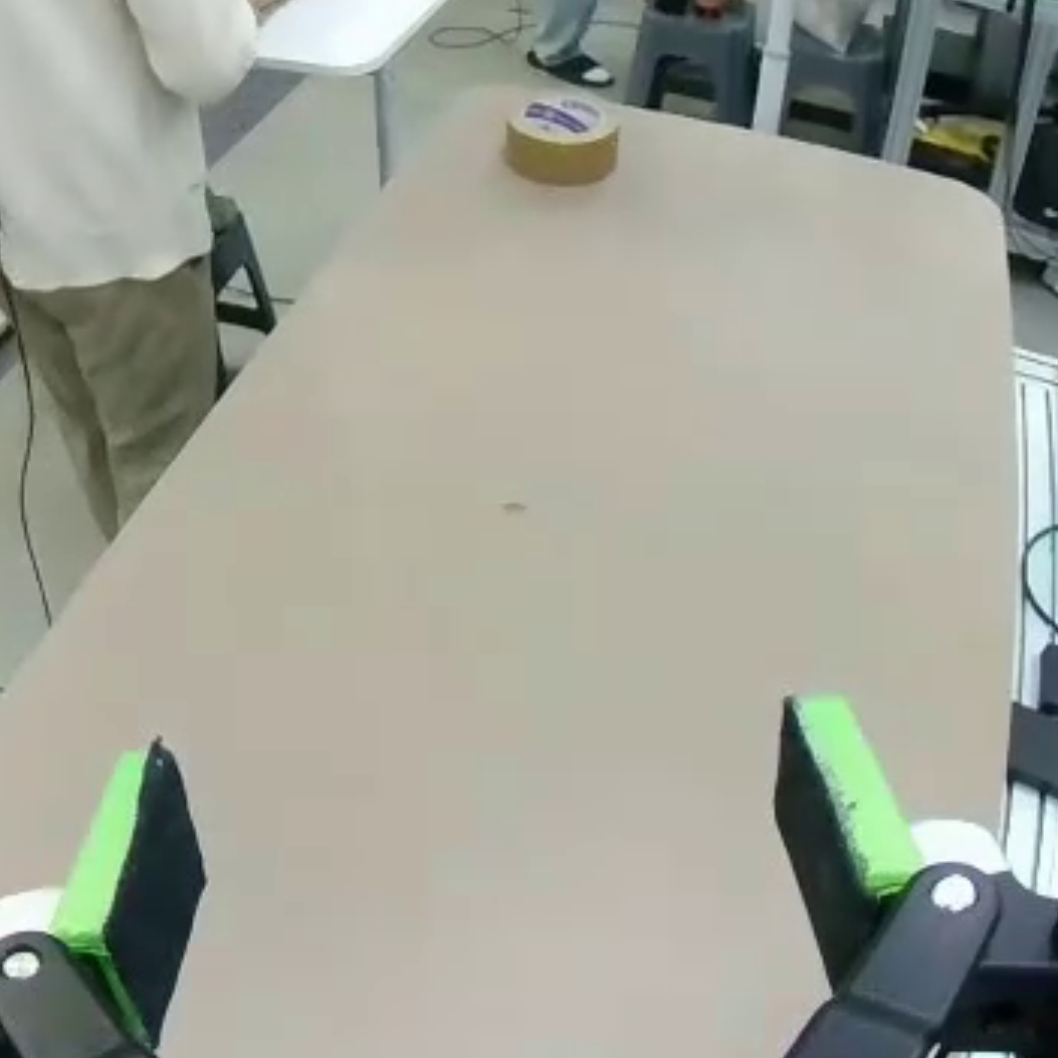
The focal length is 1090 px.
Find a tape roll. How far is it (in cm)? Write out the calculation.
Position in the image: (565, 143)
Opposite edges: (507, 141), (616, 141)
Size in the image = 616 - 507 = 109 px
Actual size ~ 10.4 cm
Distance from the camera = focal length * actual size / size in the image = 1090 * 10.4 / 109 = 104.0 cm
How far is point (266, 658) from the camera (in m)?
0.66
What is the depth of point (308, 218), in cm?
254.2
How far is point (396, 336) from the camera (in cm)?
86.2
